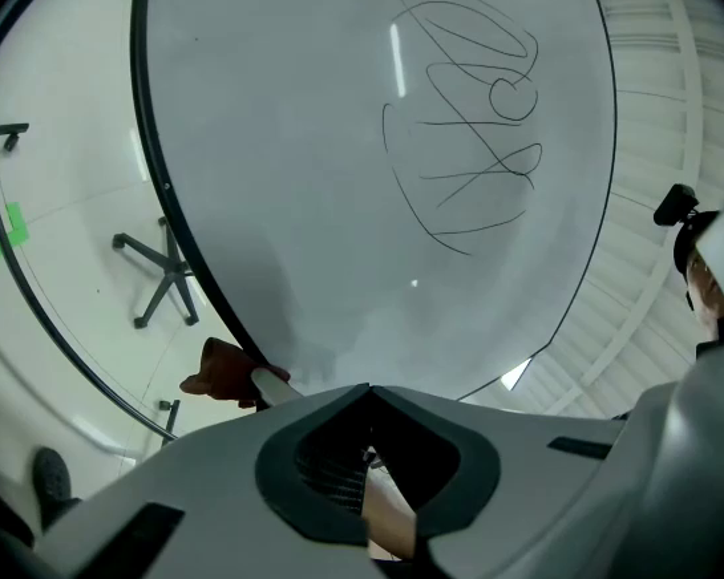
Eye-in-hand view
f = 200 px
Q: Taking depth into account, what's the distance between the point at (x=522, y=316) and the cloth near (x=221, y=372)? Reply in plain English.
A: The point at (x=522, y=316) and the cloth near (x=221, y=372) are 63.4 centimeters apart.
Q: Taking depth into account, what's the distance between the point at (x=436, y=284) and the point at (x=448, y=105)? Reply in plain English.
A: The vector from the point at (x=436, y=284) to the point at (x=448, y=105) has a length of 23.8 centimeters.
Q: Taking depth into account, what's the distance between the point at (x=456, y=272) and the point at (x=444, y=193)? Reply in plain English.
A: The real-world distance between the point at (x=456, y=272) and the point at (x=444, y=193) is approximately 12.8 centimeters.
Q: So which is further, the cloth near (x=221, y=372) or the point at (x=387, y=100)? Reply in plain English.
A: Between the cloth near (x=221, y=372) and the point at (x=387, y=100), the object deeper in the scene is the cloth near (x=221, y=372).
